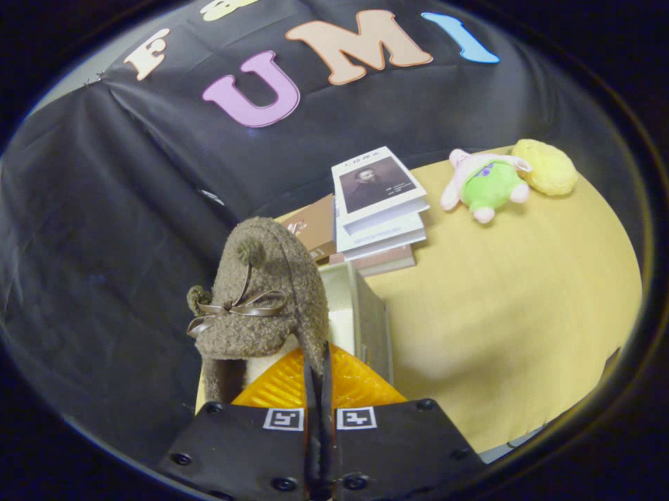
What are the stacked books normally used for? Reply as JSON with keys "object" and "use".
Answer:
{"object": "books", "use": "reading"}
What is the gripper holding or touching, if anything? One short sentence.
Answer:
The gripper is holding a brown woolly item with a bow and pompoms.
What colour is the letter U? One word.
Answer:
Purple
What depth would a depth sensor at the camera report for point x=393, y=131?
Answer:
~661 mm
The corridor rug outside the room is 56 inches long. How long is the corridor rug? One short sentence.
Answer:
The corridor rug is 56 inches long.
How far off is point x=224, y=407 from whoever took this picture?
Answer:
~60 mm
